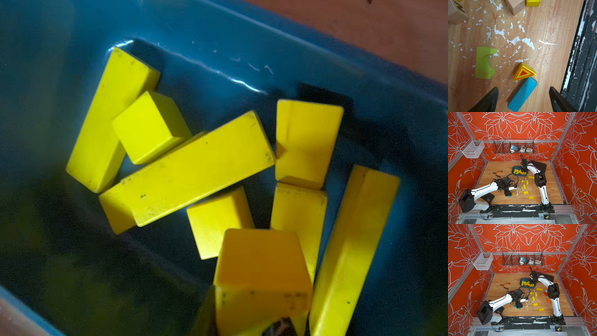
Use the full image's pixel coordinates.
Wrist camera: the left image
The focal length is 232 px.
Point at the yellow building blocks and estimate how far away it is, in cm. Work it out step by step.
Position in the image: (188, 171)
Edges: (173, 148), (198, 200)
Apparent span = sqrt((198 - 173)**2 + (200 - 148)**2) = 58 px
Real span ~ 3.2 cm
Depth = focal length * real span / apparent span = 232 * 3.2 / 58 = 12.8 cm
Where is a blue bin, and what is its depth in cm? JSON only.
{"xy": [26, 36], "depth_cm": 12.8}
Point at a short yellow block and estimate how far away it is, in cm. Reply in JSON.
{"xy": [261, 267], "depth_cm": 7.4}
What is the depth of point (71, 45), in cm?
14.8
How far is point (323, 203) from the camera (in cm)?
12.1
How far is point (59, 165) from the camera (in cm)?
17.3
